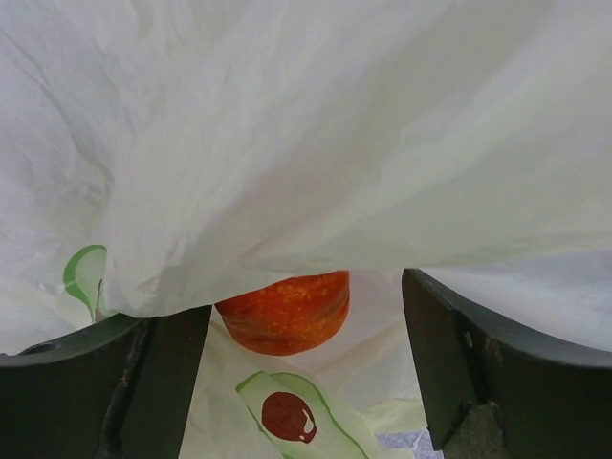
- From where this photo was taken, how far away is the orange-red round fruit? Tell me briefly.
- The depth is 14.4 centimetres.
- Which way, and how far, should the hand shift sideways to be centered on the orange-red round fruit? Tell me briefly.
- Just about 0.7 centimetres to the left.
